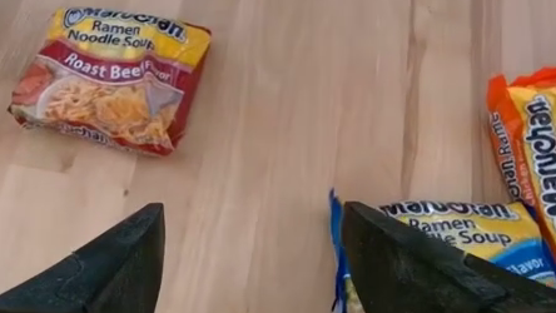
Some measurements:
depth reading for the dark red Roast Beef packet located at column 112, row 79: 28.2 centimeters
the dark red Roast Beef packet located at column 112, row 79 est. width: 11.6 centimeters
depth at the blue-and-yellow packet located at column 501, row 233: 22.9 centimeters
